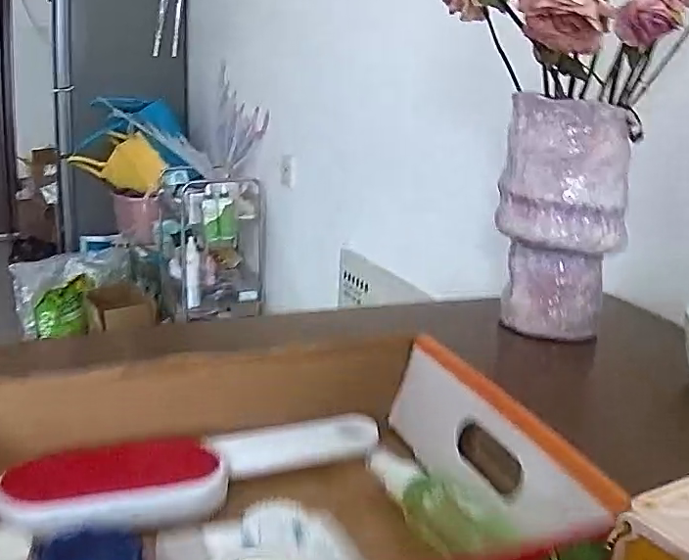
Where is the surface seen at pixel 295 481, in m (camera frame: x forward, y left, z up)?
(0.416, 0.028, -0.117)

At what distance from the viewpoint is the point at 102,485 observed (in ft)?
1.162

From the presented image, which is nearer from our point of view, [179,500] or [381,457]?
[179,500]

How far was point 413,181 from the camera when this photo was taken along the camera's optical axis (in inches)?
56.01

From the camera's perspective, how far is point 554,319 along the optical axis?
70.0cm

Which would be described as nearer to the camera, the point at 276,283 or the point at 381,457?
the point at 381,457

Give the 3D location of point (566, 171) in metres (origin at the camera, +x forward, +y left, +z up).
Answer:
(0.656, -0.205, 0.105)

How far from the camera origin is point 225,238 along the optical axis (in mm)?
2035

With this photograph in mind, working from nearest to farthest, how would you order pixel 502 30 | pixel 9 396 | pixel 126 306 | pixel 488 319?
pixel 9 396 < pixel 488 319 < pixel 502 30 < pixel 126 306

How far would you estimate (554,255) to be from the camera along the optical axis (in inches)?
27.06

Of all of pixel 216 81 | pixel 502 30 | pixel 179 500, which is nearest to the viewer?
pixel 179 500

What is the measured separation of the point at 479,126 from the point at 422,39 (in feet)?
0.806

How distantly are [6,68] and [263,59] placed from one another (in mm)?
2793

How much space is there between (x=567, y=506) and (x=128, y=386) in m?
0.254

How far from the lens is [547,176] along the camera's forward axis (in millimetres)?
667

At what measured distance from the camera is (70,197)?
2.932 meters

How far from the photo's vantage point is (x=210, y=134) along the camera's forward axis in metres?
2.680

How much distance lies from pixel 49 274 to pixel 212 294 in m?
0.863

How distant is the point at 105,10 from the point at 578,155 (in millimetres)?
2616

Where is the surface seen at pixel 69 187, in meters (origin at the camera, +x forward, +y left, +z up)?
(2.912, 1.133, 0.417)

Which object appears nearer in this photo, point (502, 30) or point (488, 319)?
point (488, 319)

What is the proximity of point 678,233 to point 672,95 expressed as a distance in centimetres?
16.3

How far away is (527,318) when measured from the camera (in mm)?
714
